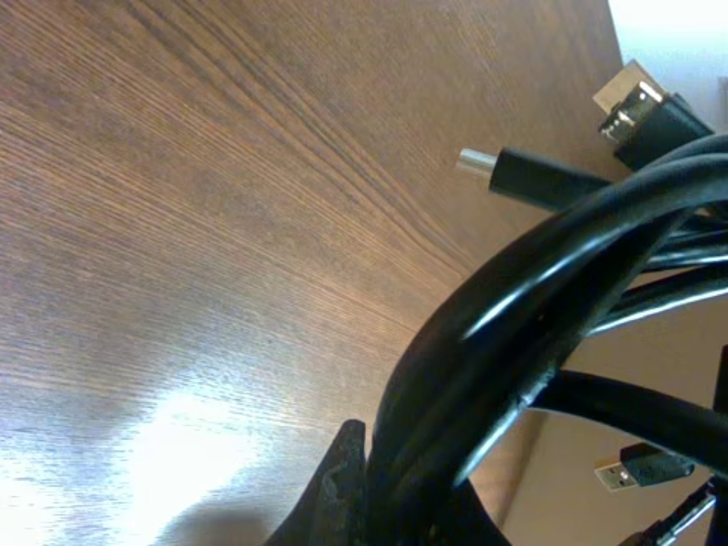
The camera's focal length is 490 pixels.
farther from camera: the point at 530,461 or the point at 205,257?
the point at 530,461

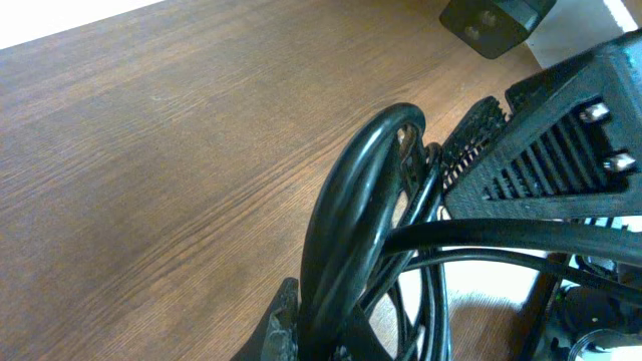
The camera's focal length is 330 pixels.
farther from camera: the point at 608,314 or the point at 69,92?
the point at 69,92

